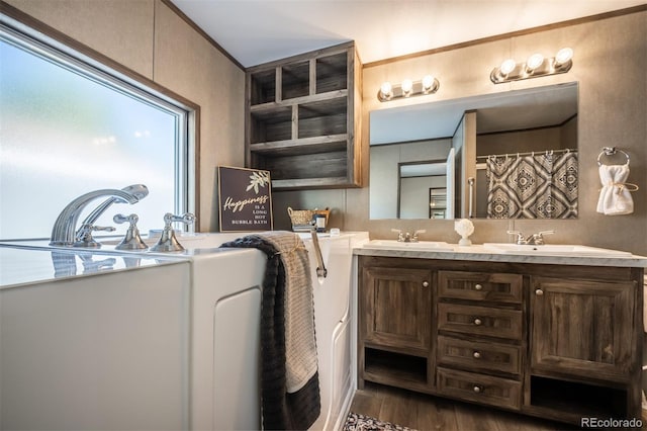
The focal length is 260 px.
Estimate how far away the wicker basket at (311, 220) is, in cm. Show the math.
Edge pixels: (287, 212), (330, 213)
Physical span ≈ 34.6 cm
Span in pixels = sqrt((330 - 287)^2 + (213 - 212)^2) = 43 px
Distance = focal length * physical span / span in pixels = 260 * 34.6 / 43 = 209.2 cm
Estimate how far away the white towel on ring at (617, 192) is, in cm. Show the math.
Edge pixels: (614, 164), (614, 215)
Physical span ≈ 30.1 cm
Span in pixels = 215 - 164 = 51 px
Distance = focal length * physical span / span in pixels = 260 * 30.1 / 51 = 153.5 cm
